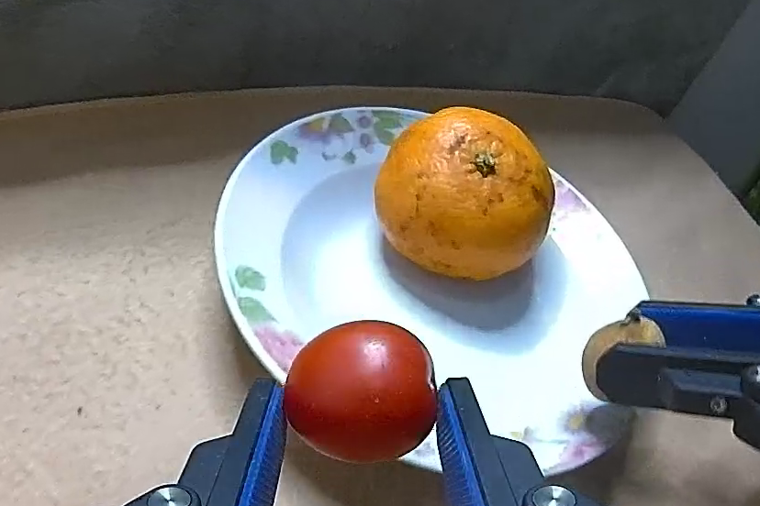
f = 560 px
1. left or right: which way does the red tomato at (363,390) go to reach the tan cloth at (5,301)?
left
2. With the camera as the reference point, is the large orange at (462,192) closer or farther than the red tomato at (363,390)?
farther
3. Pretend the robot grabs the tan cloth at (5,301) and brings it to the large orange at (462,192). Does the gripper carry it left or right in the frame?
right
